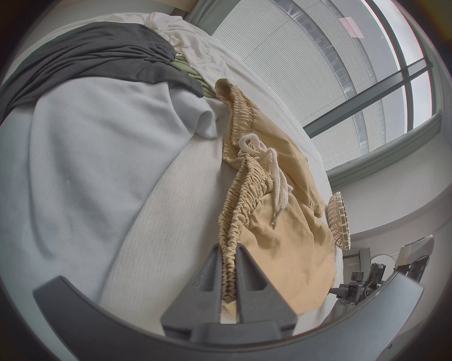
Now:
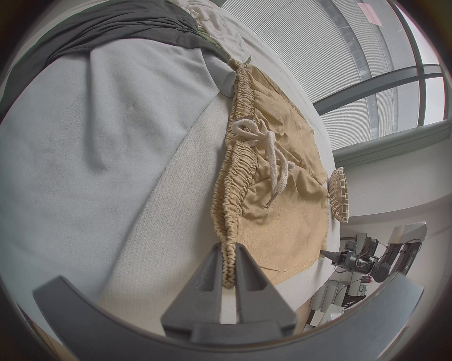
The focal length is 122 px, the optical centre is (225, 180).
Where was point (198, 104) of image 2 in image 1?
[160, 159]
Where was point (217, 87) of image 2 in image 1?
[188, 131]
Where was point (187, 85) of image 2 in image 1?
[144, 135]
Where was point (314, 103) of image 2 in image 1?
[304, 127]
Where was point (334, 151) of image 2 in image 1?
[328, 172]
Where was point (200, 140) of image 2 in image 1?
[162, 211]
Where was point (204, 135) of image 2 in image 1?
[168, 203]
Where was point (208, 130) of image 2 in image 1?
[173, 193]
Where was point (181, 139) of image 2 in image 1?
[135, 214]
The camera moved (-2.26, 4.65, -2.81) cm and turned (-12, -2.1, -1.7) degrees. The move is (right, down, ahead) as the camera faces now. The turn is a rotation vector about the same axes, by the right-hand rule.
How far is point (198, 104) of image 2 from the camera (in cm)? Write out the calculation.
Match in image 1: (160, 159)
Lens distortion: too large to triangulate
Estimated depth ≈ 12.3 cm
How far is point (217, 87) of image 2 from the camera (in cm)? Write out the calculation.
Match in image 1: (188, 131)
Lens distortion: too large to triangulate
Estimated depth ≈ 13.7 cm
